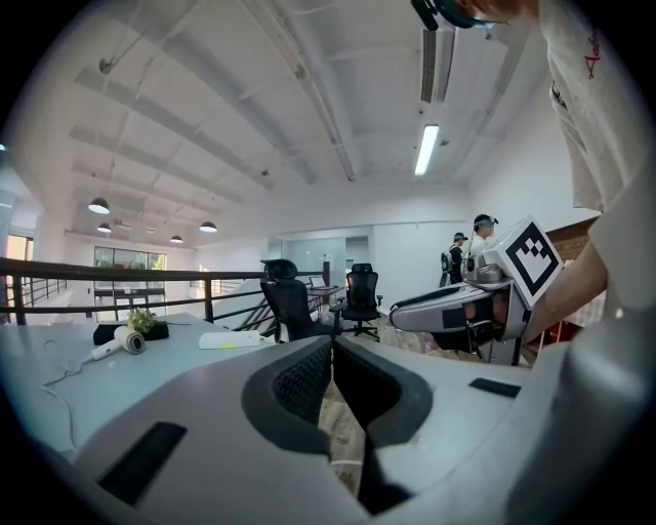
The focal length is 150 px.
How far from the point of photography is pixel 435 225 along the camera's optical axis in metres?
3.250

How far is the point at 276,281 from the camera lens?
107.6 centimetres

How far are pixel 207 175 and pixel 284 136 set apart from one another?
2.691 m

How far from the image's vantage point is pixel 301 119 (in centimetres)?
214.3

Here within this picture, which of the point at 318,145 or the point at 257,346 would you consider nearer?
the point at 257,346

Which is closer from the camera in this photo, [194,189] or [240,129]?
[240,129]

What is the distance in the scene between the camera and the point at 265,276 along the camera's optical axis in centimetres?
108.6

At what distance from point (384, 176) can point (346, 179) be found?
1004mm

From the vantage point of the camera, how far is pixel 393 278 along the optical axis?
3528 mm

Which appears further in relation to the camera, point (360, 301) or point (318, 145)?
point (318, 145)

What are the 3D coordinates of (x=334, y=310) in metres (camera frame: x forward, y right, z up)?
(1.285, 0.030, -0.428)

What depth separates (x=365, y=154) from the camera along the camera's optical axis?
2.997 m

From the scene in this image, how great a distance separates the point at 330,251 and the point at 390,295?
2.332m

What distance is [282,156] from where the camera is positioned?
2.896 metres

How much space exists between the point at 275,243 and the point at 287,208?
1.656m

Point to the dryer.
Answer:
(126, 341)

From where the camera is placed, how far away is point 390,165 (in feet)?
10.713

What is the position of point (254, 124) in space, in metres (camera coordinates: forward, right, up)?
(1.994, -1.318, 2.345)
